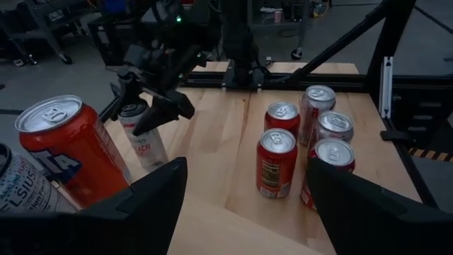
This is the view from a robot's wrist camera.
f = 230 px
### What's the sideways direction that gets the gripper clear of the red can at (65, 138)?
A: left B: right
B

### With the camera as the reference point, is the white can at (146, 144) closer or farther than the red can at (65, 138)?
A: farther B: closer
A

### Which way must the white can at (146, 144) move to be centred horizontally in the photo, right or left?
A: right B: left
A

